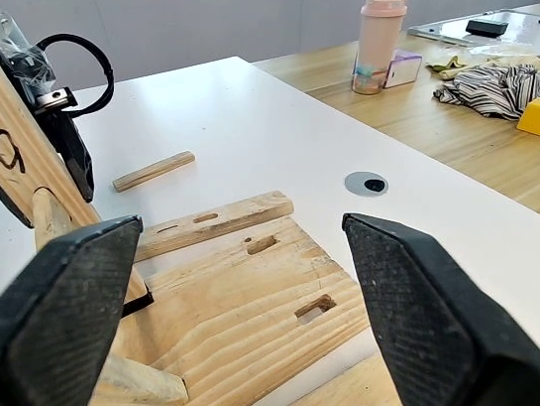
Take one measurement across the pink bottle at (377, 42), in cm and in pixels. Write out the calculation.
True span ≈ 7.5 cm
Edges: (359, 37), (395, 48)
Span in the image = √((395 - 359)² + (48 - 37)²) = 38 px
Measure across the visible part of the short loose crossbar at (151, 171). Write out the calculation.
True span ≈ 13.5 cm
Edges: (114, 187), (193, 154)
Span in the image = √((193 - 114)² + (187 - 154)²) = 86 px
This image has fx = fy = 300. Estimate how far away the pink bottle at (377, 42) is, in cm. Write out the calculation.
Depth = focal length · true span / span in the image = 300 · 7.5 / 38 = 59.2 cm
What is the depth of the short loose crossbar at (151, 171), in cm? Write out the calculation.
Depth = focal length · true span / span in the image = 300 · 13.5 / 86 = 47.1 cm
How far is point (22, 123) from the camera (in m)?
0.182
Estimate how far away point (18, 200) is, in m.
0.198
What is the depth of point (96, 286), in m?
0.074
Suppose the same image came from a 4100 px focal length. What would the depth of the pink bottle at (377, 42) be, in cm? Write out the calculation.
Depth = focal length · true span / span in the image = 4100 · 7.5 / 38 = 809.2 cm
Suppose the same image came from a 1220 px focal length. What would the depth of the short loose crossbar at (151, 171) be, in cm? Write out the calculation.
Depth = focal length · true span / span in the image = 1220 · 13.5 / 86 = 191.5 cm
